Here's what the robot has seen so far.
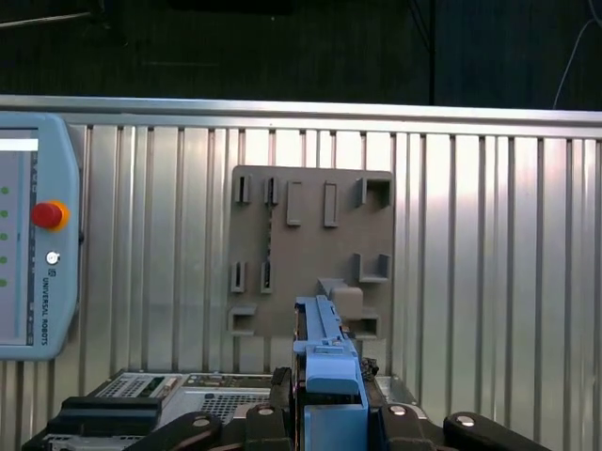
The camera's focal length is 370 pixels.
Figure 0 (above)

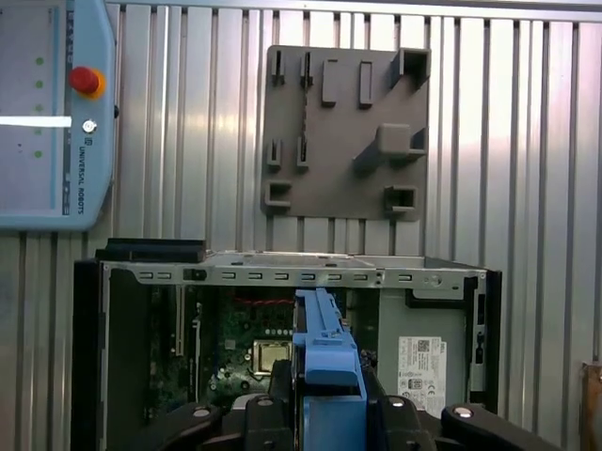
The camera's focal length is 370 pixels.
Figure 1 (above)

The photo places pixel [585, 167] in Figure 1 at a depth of 48.9 cm.
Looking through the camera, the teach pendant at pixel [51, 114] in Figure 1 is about 43.8 cm away.
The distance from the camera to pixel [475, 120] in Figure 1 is 48.6 cm.
